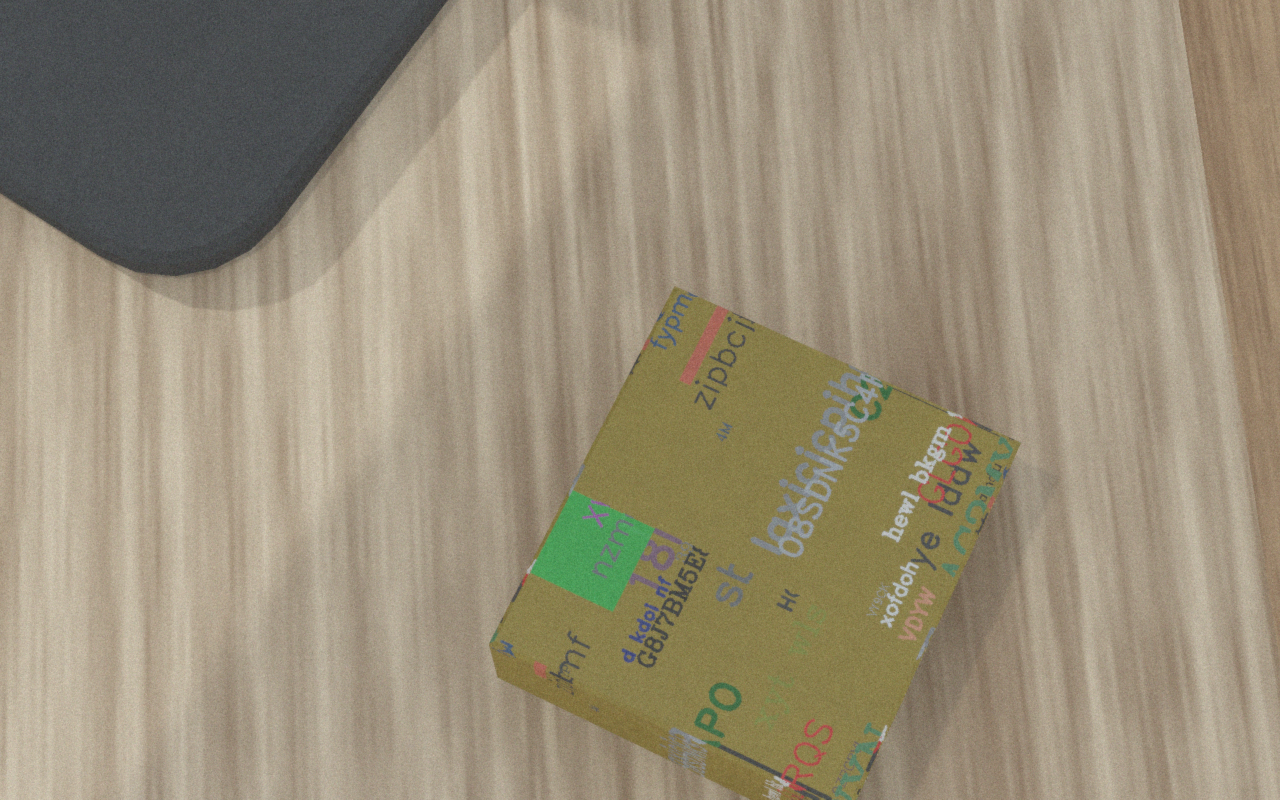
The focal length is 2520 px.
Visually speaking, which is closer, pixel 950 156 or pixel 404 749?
pixel 404 749

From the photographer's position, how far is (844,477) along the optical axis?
462 mm

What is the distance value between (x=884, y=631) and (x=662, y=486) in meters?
0.05

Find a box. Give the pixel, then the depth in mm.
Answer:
(752,557), 457 mm

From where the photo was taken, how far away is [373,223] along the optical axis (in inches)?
20.09

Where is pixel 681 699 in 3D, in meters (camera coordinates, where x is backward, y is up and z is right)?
(-0.449, -0.053, 0.007)

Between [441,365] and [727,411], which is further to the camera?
[441,365]

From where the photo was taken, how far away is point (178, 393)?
0.50 metres

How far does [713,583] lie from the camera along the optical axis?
45.6 centimetres

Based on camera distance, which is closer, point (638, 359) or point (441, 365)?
point (638, 359)

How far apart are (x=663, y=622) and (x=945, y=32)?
148 millimetres

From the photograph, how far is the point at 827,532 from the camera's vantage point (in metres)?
0.46

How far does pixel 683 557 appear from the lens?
0.46 m

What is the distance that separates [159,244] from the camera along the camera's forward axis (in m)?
0.50

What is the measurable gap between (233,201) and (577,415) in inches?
3.17

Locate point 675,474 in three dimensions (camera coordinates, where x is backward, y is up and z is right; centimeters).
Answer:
(-46.2, -1.4, 0.7)

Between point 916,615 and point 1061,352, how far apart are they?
0.07 metres

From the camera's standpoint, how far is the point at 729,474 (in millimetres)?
462
